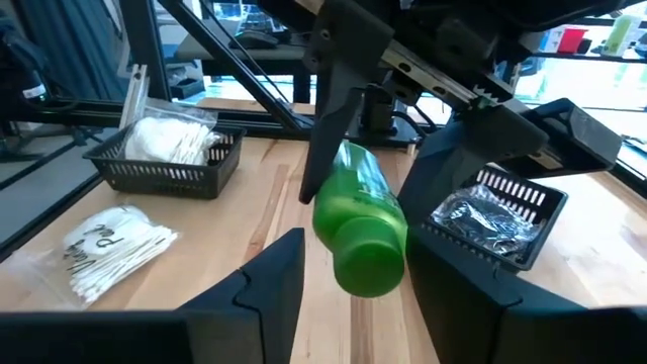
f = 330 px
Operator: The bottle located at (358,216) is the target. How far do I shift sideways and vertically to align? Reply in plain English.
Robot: Move the gripper 0.001 m to the left and 0.006 m up.
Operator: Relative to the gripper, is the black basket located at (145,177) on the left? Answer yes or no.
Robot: yes
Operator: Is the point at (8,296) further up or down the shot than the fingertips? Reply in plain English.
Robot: The point at (8,296) is further down in the shot.
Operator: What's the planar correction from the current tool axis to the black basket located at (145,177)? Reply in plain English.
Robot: The sideways and vertical offset from the gripper's axis to the black basket located at (145,177) is 0.223 m to the left and 0.070 m down.
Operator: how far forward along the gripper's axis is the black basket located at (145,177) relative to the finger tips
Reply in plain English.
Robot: About 0.253 m.
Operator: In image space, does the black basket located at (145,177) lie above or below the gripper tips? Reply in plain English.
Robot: In the image, the black basket located at (145,177) is above the gripper tips.
